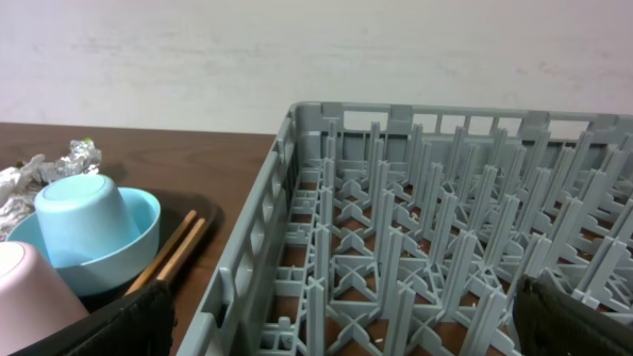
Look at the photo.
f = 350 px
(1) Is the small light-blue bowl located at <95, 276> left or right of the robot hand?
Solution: left
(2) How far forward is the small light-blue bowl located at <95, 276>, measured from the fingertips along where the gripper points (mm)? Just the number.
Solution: 148
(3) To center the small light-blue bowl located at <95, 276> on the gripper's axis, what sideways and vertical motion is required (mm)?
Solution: left by 197 and down by 113
